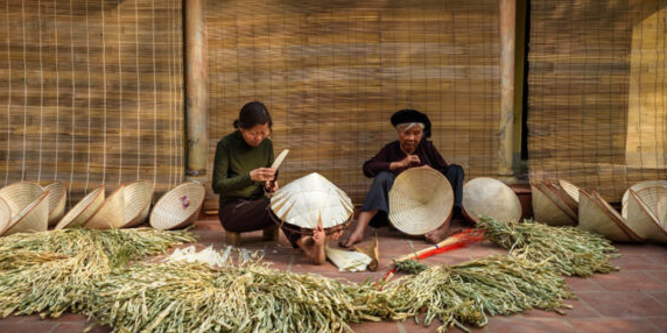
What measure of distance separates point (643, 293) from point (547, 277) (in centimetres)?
50

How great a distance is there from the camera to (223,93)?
4621mm

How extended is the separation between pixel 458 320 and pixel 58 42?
14.2 ft

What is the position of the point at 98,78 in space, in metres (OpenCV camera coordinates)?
(-2.17, -0.81, 4.65)

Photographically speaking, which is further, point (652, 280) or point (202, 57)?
point (202, 57)

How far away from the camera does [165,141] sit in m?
4.65

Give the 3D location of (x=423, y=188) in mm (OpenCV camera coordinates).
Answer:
(726, 172, 3962)

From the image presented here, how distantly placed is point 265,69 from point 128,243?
204 cm

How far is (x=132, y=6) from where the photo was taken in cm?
459

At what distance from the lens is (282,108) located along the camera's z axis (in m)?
4.64

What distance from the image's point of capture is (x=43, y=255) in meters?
2.91

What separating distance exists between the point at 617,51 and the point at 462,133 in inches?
64.3

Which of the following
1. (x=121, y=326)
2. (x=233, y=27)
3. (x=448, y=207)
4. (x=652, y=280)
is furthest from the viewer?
(x=233, y=27)

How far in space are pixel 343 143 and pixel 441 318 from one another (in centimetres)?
263

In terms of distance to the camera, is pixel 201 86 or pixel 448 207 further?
pixel 201 86

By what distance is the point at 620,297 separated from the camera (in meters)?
2.53

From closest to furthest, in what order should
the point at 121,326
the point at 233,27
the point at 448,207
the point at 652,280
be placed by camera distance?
the point at 121,326 → the point at 652,280 → the point at 448,207 → the point at 233,27

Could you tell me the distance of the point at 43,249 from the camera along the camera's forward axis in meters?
3.19

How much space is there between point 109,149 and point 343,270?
283cm

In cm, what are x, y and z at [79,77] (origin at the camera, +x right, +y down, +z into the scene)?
(-234, -82, 465)

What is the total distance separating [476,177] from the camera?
4640 mm

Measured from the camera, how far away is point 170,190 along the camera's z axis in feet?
14.8

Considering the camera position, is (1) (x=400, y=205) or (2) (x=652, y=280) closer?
(2) (x=652, y=280)
